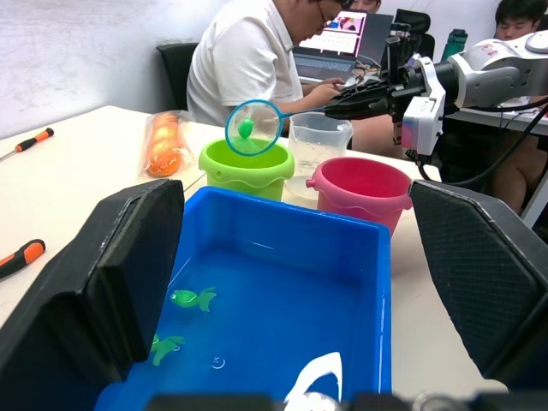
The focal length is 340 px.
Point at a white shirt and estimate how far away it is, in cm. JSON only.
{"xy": [242, 60], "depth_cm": 88.4}
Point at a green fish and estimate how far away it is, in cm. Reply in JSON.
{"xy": [187, 299], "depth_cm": 28.6}
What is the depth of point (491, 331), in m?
0.064
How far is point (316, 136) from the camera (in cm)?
40.6
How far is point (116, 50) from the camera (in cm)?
80.5
